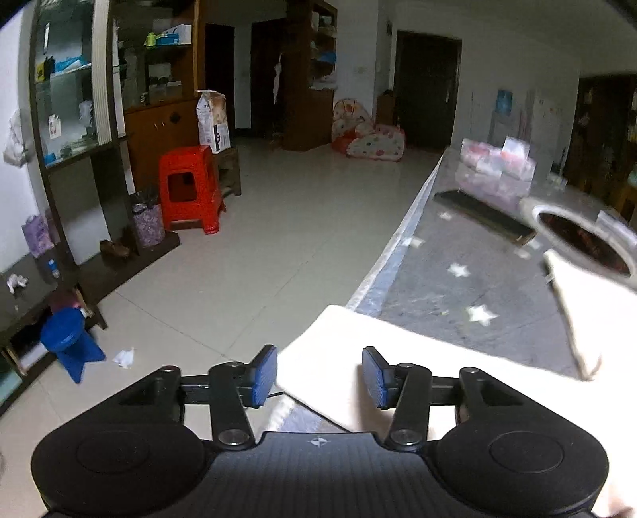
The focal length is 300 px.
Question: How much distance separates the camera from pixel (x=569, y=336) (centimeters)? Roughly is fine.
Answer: about 20cm

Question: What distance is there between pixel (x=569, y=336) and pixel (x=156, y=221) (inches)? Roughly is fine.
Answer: about 66in

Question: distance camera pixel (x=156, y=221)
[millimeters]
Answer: about 1403mm

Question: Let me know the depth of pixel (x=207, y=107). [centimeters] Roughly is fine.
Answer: about 162cm

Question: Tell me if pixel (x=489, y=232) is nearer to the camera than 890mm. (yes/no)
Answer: yes

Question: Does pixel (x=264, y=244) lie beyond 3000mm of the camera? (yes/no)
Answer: no

